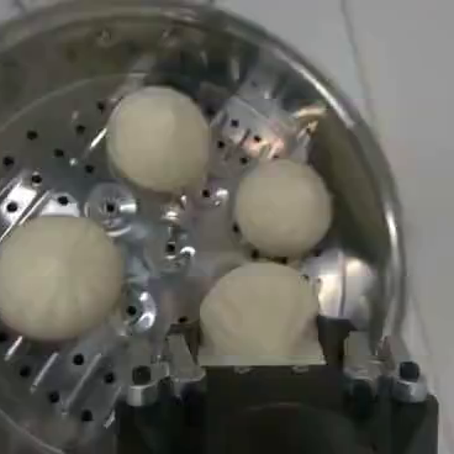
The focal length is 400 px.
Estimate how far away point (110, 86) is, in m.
0.309
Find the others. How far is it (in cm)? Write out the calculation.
Location: (53, 276)
Edge pixels: (54, 216), (54, 341)
Apparent size = 341 − 216 = 125 px
True size ≈ 6.9 cm
Distance from the camera = focal length × true size / apparent size = 400 × 6.9 / 125 = 22.1 cm
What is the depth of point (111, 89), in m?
0.309
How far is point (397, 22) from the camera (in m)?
0.534
